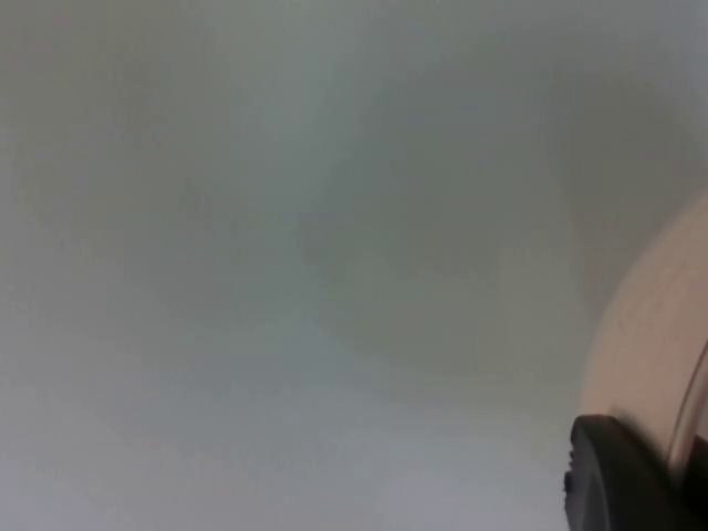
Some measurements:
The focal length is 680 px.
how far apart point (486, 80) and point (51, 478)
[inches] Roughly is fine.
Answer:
Close to 7 in.
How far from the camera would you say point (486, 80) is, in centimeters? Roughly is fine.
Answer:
Somewhere near 22 cm.
